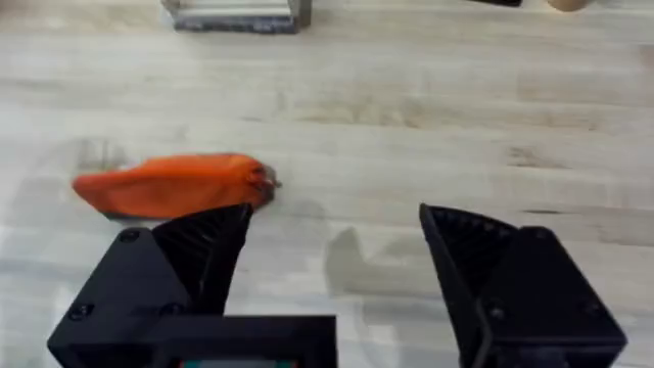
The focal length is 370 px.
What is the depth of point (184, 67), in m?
0.57
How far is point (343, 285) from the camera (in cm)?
47.9
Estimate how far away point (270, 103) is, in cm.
54.0
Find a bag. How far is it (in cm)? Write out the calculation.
Pixel: (168, 184)
Opposite edges: (83, 199), (274, 173)
Size in pixels = sqrt((274 - 83)**2 + (199 - 173)**2) = 193 px
True size ~ 24.0 cm
Depth = focal length * true size / size in pixels = 370 * 24.0 / 193 = 46.0 cm
